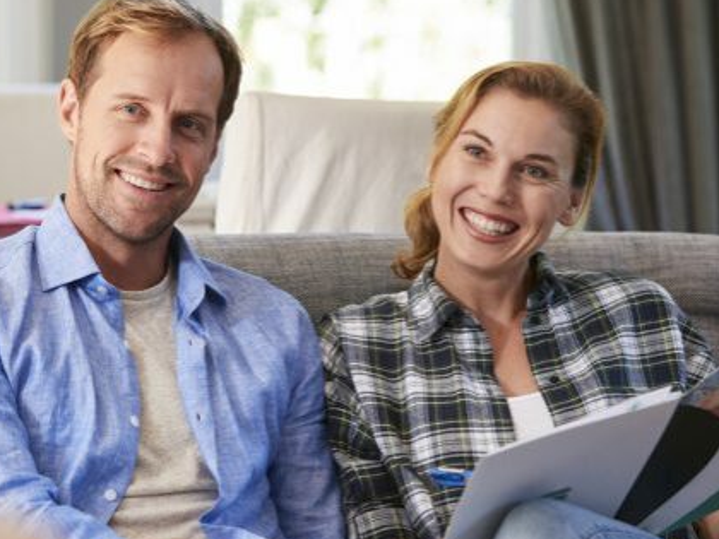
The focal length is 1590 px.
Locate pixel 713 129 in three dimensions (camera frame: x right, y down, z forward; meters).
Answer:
(1.08, -0.43, 4.87)

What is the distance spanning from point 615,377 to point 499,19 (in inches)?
127

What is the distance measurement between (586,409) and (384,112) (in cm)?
122

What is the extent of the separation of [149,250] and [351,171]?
119cm

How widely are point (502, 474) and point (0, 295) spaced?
24.3 inches

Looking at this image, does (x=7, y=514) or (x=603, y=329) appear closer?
(x=7, y=514)

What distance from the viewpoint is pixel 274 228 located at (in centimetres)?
307

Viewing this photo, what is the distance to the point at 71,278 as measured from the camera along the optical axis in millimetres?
1844

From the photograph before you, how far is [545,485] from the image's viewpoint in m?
1.67

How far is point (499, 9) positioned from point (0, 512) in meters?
3.74

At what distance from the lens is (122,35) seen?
6.39ft

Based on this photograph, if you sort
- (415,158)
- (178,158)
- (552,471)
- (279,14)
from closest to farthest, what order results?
(552,471) → (178,158) → (415,158) → (279,14)

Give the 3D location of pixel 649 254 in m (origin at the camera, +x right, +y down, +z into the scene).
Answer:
(0.42, -0.02, 2.32)

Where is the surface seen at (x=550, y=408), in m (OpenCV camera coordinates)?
(0.25, 0.18, 2.05)

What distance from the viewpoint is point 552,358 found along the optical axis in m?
2.09

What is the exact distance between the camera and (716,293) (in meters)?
2.30

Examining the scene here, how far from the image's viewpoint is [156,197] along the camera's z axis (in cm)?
191

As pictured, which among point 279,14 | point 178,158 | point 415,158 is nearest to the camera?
point 178,158

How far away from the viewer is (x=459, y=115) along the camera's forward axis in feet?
7.10

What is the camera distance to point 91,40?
1.97 meters

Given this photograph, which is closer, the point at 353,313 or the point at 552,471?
the point at 552,471

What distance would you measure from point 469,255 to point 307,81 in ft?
9.85

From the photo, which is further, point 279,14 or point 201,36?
point 279,14
